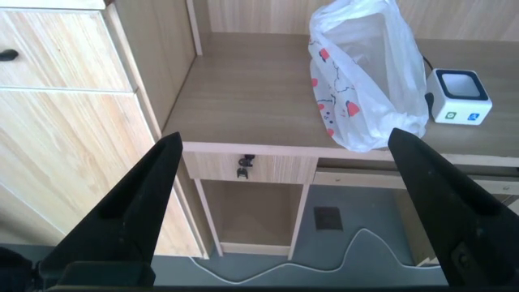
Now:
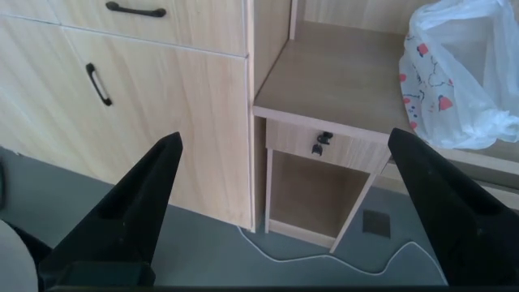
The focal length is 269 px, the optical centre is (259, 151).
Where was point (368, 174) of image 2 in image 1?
[302, 185]
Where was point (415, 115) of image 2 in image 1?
[331, 121]
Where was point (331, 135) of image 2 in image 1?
[252, 157]
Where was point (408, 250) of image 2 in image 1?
[360, 237]
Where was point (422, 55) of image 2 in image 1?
[324, 60]
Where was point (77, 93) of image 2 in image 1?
out of view
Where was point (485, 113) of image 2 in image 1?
[386, 117]
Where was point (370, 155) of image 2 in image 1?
[297, 168]
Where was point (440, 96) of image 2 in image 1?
[347, 102]
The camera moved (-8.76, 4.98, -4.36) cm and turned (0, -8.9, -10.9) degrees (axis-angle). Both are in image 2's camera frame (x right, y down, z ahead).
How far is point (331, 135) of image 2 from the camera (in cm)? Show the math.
In image 1: (252, 157)
Lens distortion: small
With the camera's turn undone = (252, 157) rotated by (0, 8.9, 10.9) degrees = (293, 160)
Shift in x = 293 − 331 = -38 px
Pixels from centre = 293 − 259 = 34 px
Depth = (focal length × move right − pixels from centre × move ahead) / shift = (269 × (-8.76) − 34 × (-4.36)) / (-38) = (-2356.44 − (-148.24)) / (-38) = -2208.2 / (-38) = 58.1 cm
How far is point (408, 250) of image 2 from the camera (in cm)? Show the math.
In image 1: (360, 237)
Lens distortion: small
With the camera's turn undone = (360, 237) rotated by (0, 8.9, 10.9) degrees = (391, 266)
Shift in x = 391 − 408 = -17 px
Pixels from centre = 391 − 259 = 132 px
Depth = (focal length × move right − pixels from centre × move ahead) / shift = (269 × (-8.76) − 132 × (-4.36)) / (-17) = (-2356.44 − (-575.52)) / (-17) = -1780.92 / (-17) = 104.8 cm
